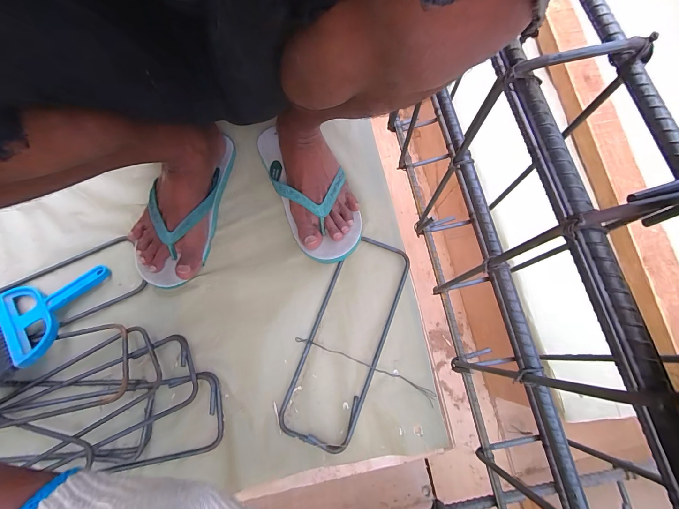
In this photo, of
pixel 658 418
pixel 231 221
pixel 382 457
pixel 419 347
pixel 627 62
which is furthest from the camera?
pixel 231 221

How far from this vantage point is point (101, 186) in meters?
0.54

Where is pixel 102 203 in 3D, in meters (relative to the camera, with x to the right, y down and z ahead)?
(-0.392, -0.085, 0.533)

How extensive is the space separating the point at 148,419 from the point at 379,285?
356 millimetres

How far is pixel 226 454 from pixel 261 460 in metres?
0.05

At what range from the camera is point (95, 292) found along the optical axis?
479 millimetres

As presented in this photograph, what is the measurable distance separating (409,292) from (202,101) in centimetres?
37.1

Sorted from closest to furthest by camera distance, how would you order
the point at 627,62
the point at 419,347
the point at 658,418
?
the point at 658,418
the point at 627,62
the point at 419,347

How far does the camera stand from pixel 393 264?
0.50m

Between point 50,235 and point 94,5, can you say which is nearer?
point 94,5

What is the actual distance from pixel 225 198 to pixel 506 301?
44.2 cm

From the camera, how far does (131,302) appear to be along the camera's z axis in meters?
0.48

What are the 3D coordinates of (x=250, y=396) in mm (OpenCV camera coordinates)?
(-120, 191, 434)

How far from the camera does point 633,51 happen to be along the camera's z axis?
0.683 feet

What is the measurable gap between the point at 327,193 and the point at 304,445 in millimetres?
349

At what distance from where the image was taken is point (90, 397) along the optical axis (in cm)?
43.6

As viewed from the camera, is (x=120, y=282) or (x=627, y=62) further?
(x=120, y=282)

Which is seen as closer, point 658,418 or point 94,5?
point 658,418

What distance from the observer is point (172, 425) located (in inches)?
16.79

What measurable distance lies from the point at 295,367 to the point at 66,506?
299mm

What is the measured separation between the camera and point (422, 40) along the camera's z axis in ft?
0.43

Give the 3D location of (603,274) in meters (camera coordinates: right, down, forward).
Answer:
(0.141, 0.011, 0.172)

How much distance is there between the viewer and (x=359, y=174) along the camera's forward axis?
54.3 centimetres
